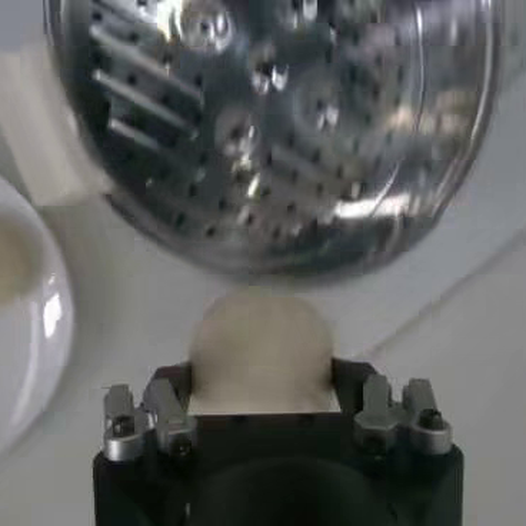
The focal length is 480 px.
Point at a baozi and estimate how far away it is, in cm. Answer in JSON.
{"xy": [262, 348], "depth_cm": 22.7}
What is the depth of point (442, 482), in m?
0.133
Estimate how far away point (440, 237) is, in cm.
59.4
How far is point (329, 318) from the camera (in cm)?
57.0
